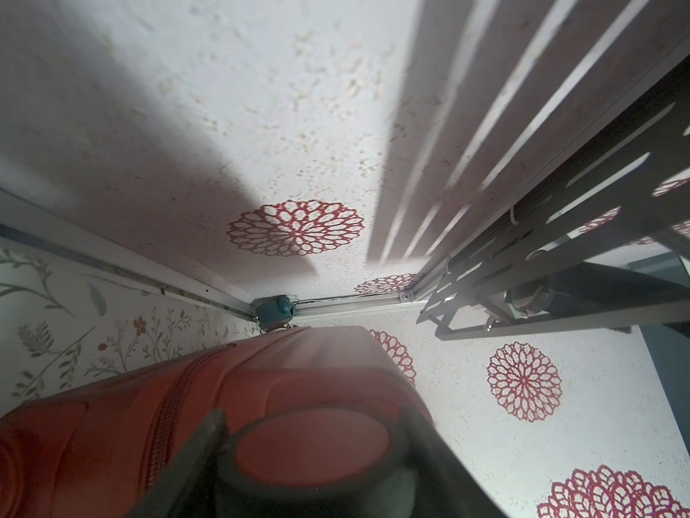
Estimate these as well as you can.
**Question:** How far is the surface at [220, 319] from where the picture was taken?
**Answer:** About 45.1cm from the camera.

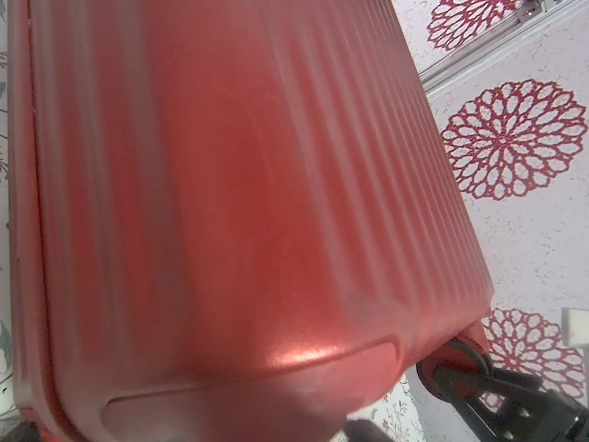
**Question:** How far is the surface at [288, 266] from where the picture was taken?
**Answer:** About 8.4cm from the camera.

